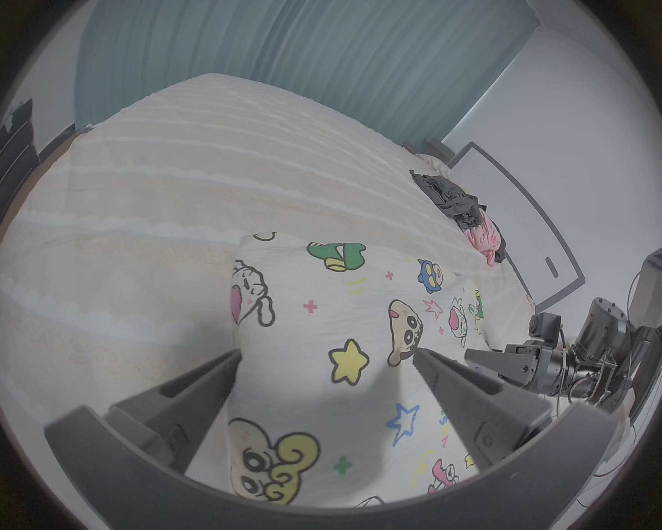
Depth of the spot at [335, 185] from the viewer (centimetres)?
roughly 25.4 cm

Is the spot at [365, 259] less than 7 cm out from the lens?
no

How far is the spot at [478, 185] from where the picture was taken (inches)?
roughly 46.4 in

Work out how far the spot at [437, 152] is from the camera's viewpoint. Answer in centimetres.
roughly 145.4 cm

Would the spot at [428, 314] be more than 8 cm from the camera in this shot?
yes

